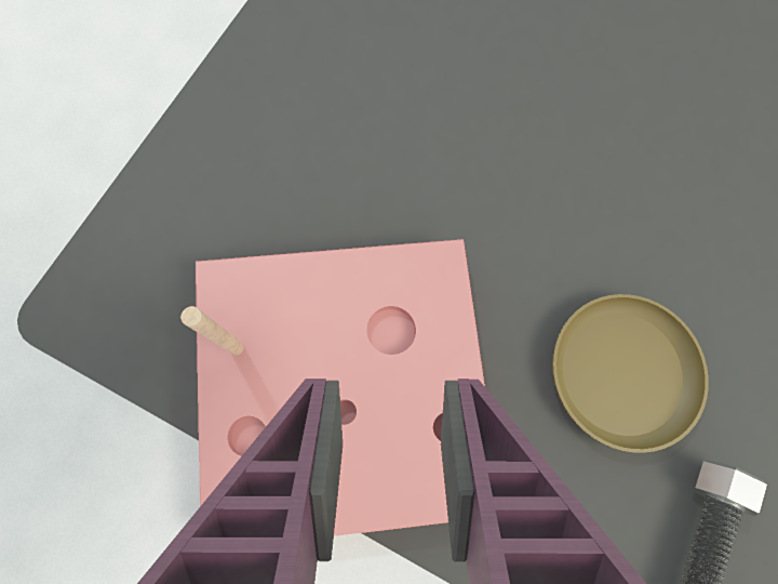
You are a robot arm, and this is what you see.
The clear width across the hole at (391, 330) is 17mm.
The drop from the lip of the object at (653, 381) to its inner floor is 7mm.
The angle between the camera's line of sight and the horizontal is 75 degrees.
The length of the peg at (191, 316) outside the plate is 50mm.
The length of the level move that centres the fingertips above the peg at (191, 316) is 53mm.
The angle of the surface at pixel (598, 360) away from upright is 90 degrees.
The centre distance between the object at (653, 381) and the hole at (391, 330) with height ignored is 88mm.
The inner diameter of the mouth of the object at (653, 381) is 55mm.
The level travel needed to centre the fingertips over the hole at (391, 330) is 31mm.
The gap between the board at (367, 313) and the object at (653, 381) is 28mm.
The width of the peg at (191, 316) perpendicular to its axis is 5mm.
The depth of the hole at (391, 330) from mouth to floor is 5mm.
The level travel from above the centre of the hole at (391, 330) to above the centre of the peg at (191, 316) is 52mm.
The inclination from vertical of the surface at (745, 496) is 90 degrees.
